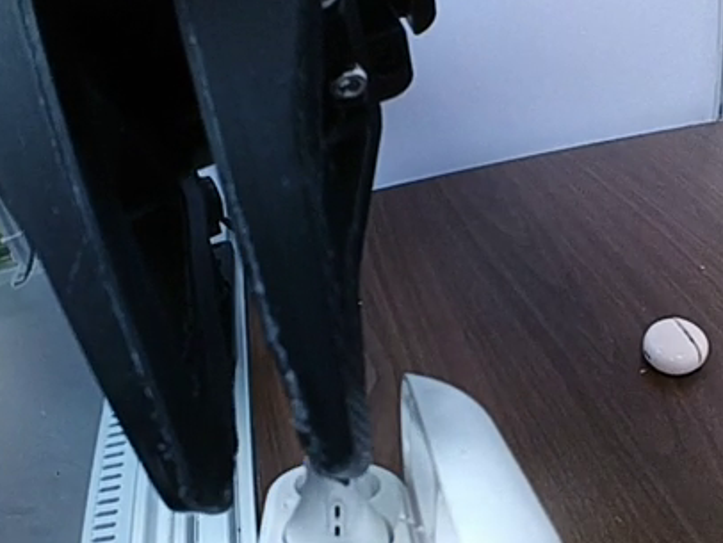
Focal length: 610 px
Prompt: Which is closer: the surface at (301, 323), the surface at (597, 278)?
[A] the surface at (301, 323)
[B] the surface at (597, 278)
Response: A

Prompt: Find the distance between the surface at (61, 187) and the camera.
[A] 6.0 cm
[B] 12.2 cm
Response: A

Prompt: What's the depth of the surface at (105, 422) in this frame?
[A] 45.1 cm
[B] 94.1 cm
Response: A

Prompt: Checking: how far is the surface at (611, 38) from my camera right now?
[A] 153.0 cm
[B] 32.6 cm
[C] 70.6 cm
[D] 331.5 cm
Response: C

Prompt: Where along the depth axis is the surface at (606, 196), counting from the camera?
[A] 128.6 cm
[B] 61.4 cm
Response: B

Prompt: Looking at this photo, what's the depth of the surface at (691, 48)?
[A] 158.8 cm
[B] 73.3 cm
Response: B

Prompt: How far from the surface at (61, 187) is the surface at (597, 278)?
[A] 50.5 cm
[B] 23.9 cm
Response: A

